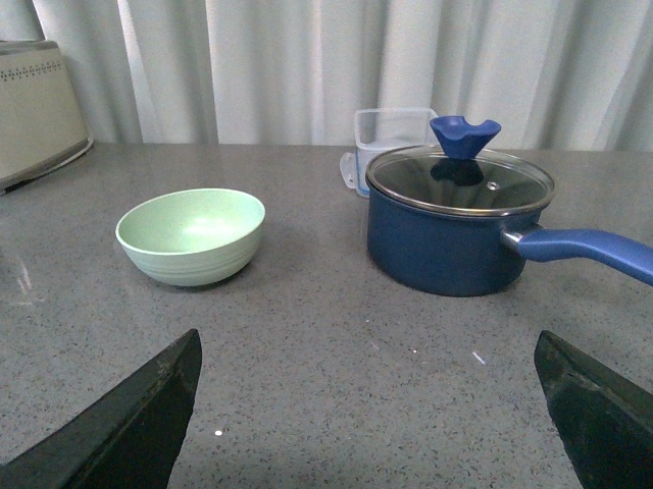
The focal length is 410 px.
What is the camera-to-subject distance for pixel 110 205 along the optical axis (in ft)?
1.746

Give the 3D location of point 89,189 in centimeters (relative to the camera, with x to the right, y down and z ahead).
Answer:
(-34.3, -8.6, 58.1)

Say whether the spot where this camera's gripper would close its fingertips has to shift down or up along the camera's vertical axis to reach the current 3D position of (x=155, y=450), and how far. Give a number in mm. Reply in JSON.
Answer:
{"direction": "down", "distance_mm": 17}

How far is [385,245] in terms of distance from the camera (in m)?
0.374

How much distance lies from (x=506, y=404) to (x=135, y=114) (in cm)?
77.8

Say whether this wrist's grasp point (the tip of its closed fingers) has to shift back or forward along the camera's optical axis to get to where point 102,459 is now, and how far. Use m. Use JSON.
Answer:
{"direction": "back", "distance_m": 0.037}

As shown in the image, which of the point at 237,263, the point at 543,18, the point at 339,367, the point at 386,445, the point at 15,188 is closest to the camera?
the point at 386,445

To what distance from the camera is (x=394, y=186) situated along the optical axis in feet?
1.147

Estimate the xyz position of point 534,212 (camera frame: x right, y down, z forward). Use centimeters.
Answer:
(16.3, -2.9, 31.9)

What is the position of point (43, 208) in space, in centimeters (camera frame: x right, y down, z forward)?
(-37.2, -5.4, 52.7)

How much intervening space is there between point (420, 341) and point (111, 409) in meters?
0.269

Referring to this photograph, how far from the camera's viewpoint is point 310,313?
1.120ft

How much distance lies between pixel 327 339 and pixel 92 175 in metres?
0.518

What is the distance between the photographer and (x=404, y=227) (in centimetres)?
34.3

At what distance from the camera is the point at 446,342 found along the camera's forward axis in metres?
0.312

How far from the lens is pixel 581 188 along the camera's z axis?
1.908ft

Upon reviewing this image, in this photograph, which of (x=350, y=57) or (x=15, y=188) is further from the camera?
(x=350, y=57)

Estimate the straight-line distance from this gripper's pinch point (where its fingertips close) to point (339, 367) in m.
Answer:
0.200

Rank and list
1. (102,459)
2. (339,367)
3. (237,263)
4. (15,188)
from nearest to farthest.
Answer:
(102,459) → (339,367) → (237,263) → (15,188)

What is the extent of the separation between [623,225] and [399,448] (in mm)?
429

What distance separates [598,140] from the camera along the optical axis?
0.731 m

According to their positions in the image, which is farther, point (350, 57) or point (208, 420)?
point (350, 57)

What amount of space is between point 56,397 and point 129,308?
0.094 meters

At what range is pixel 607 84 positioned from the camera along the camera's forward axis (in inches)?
26.93

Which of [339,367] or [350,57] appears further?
[350,57]

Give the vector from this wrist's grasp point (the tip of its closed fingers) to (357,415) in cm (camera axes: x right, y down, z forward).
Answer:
(1.1, 8.2, 15.6)

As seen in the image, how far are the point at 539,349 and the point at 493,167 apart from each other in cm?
31.7
